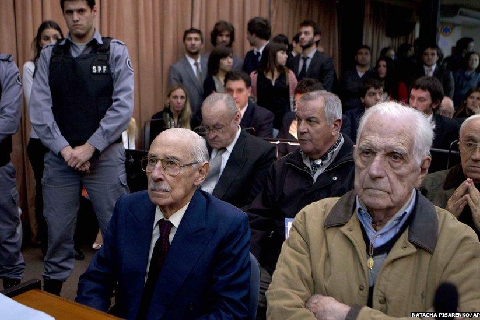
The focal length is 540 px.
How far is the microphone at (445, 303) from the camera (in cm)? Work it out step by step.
Edge pixels: (445, 281), (445, 319)
True span across the view ≈ 6.4 cm
Span in pixels = 319 − 281 = 38 px
Depth = focal length × true span ÷ span in pixels = 540 × 6.4 ÷ 38 = 90.9 cm
